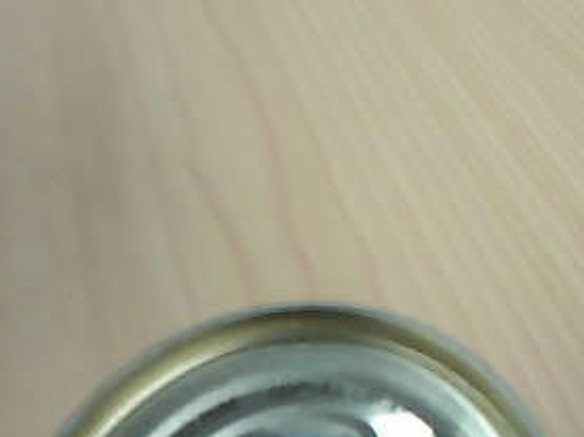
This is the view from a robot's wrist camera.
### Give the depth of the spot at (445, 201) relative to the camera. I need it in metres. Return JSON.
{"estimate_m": 0.25}

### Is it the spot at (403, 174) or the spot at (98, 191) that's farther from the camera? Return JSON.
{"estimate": "spot at (98, 191)"}

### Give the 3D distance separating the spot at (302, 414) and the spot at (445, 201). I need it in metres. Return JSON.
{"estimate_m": 0.15}

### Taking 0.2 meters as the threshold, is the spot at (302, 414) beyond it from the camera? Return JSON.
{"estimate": false}

